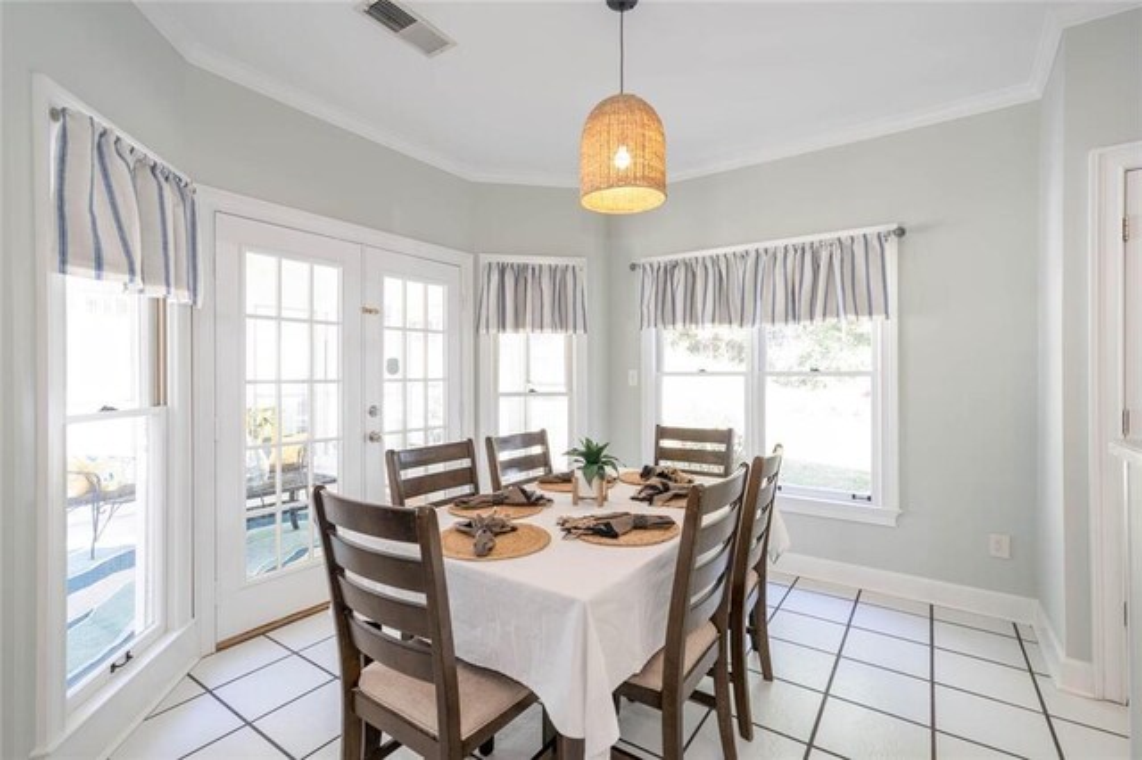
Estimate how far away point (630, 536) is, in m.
1.671
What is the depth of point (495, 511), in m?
2.016
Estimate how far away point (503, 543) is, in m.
1.633
